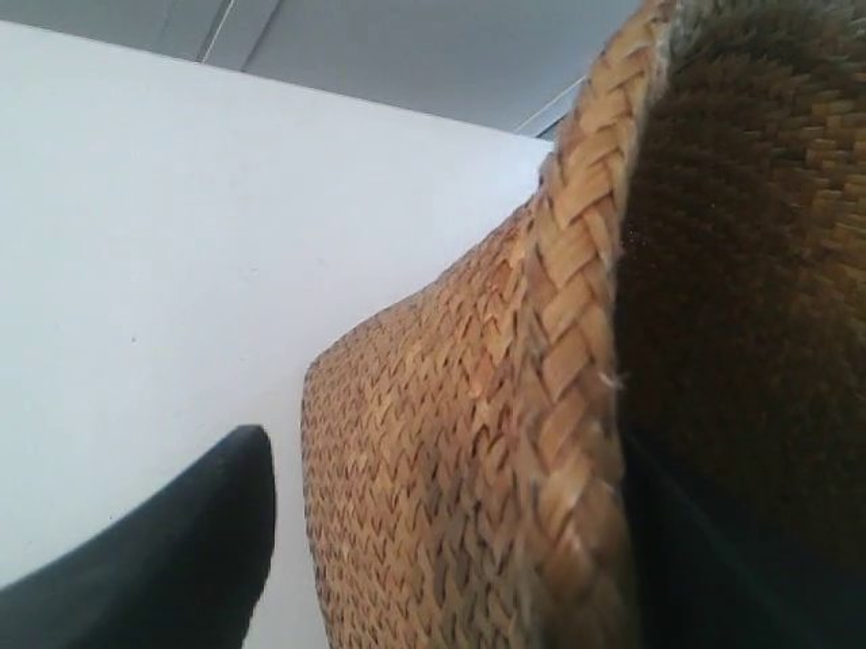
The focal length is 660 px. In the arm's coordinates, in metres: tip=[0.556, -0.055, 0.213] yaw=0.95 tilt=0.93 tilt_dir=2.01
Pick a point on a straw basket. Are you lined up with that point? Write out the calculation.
Straw basket: pixel (705, 172)
Spot straight below the gripper: (440, 471)
Error right in the image: about 0.133 m
Error up in the image: about 0.123 m
Image right, in the arm's axes = (cos(yaw), sin(yaw)) = (cos(0.95), sin(0.95)) = (0.582, 0.813)
Image up, in the arm's axes = (-sin(yaw), cos(yaw)) = (-0.813, 0.582)
Move = error right * image right + error up * image up = 0.133 * (0.582, 0.813) + 0.123 * (-0.813, 0.582) = (-0.023, 0.180) m
New position = tip + move = (0.556, -0.055) + (-0.023, 0.180) = (0.533, 0.125) m
Distance to move = sqrt((-0.023)^2 + 0.180^2) = 0.181 m
Lined up (within 0.02 m)? 0.181 >= 0.02, so no
